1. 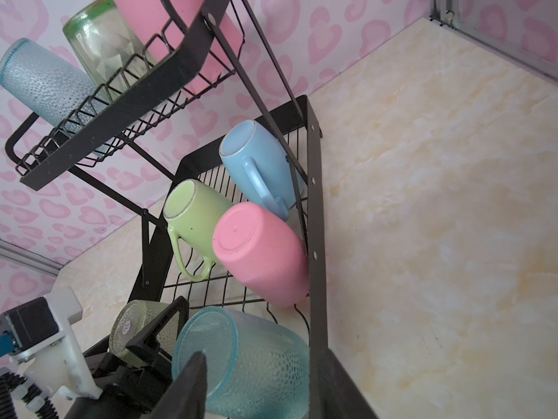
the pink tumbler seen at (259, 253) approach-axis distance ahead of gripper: 119 millimetres.
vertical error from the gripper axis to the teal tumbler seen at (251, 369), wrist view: Down: 68 millimetres.
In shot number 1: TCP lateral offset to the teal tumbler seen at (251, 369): Left: 5 millimetres.
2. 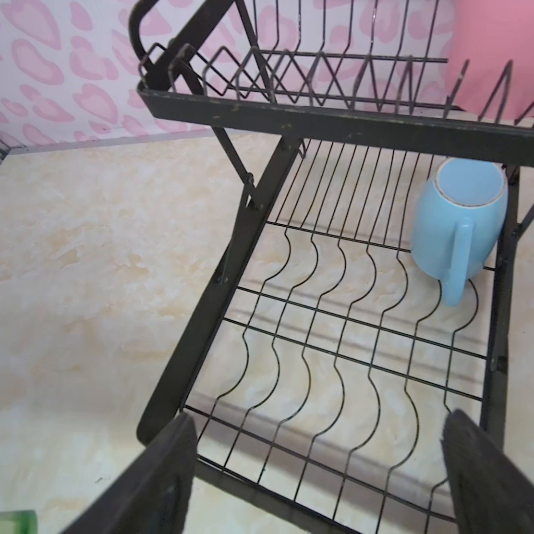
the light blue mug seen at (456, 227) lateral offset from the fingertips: Right: 118 millimetres.
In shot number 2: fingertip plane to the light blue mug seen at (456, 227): 189 millimetres.
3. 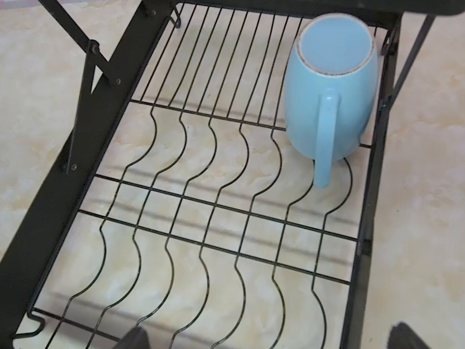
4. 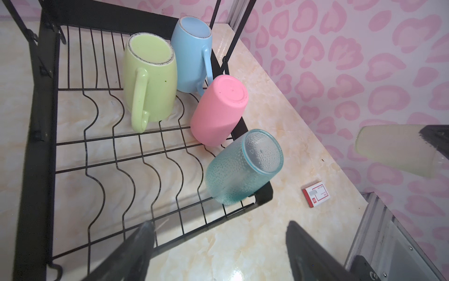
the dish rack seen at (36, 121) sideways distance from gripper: Left: 204 millimetres.
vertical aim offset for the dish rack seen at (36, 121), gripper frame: Up: 27 millimetres.
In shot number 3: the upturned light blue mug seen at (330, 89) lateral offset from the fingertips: Right: 46 millimetres.
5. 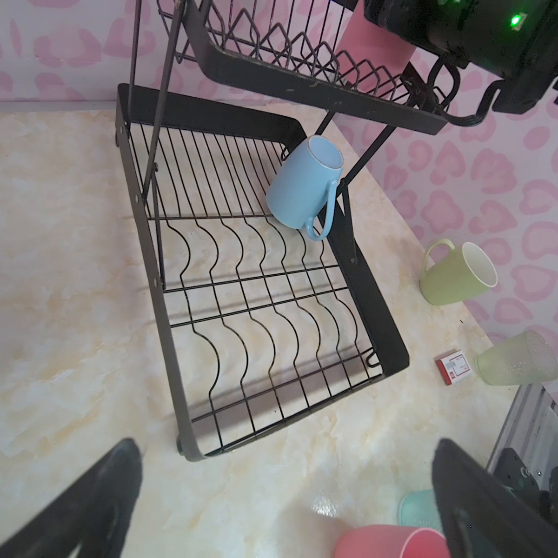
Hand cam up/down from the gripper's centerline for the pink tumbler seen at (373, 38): Up.
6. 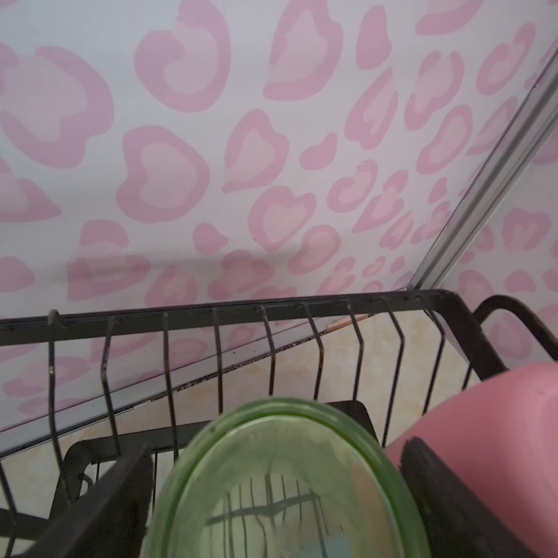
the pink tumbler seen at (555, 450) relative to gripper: Right: 71 millimetres, up: 17 millimetres, back: 9 millimetres.
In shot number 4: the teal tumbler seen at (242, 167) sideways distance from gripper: Right: 28 millimetres.
